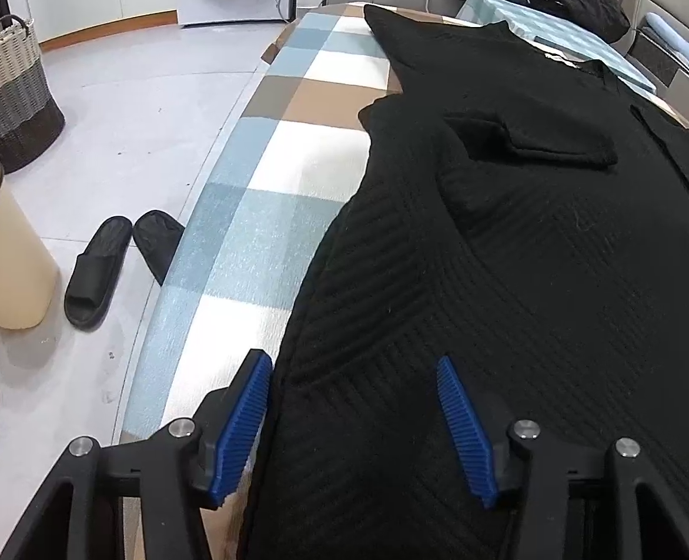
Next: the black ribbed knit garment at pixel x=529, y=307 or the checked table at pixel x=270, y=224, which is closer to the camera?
black ribbed knit garment
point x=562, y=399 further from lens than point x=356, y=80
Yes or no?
No.
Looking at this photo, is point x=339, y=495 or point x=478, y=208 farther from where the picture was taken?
point x=478, y=208
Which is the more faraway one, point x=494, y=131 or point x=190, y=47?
point x=190, y=47
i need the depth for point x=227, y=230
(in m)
0.190
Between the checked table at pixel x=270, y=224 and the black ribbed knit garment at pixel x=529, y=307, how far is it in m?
0.139
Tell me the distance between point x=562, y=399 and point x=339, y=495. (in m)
0.098
